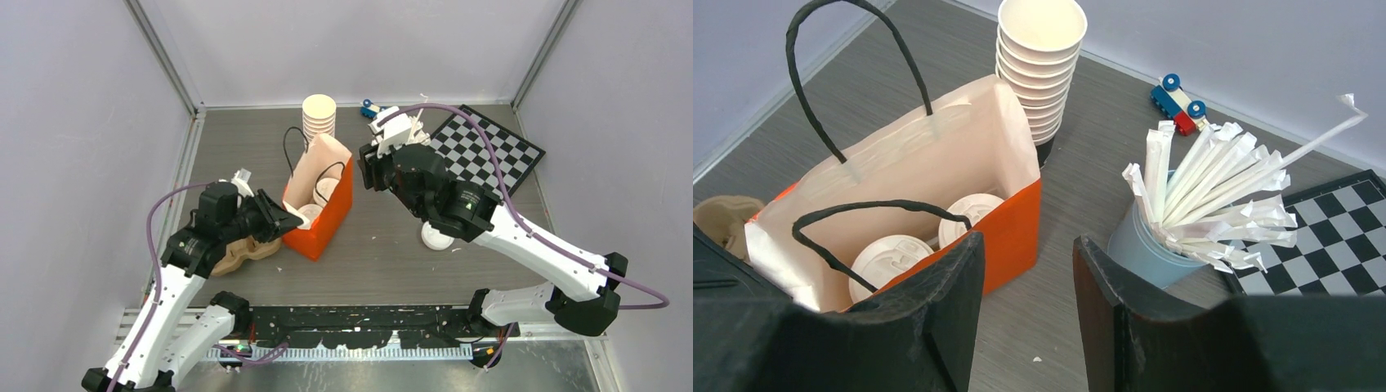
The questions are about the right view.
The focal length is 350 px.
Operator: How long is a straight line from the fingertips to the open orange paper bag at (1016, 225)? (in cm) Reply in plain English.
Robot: The open orange paper bag at (1016, 225) sits 16.5 cm from the gripper's fingertips.
